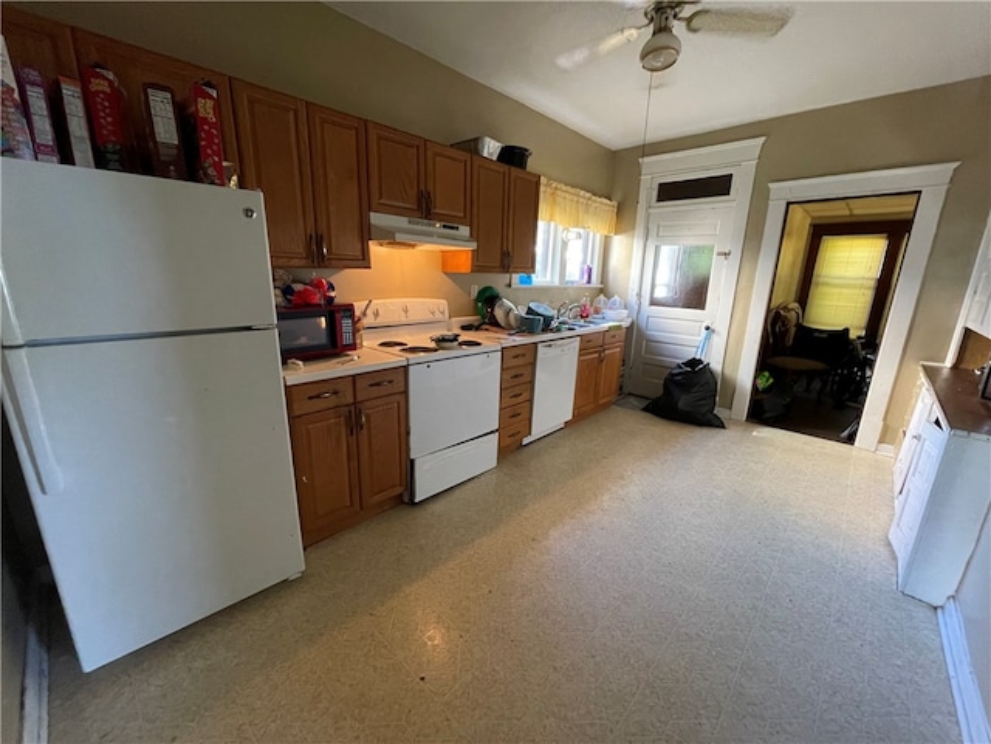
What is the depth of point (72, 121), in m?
1.20
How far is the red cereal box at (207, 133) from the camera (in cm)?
137.6
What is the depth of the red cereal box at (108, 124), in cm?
125.0
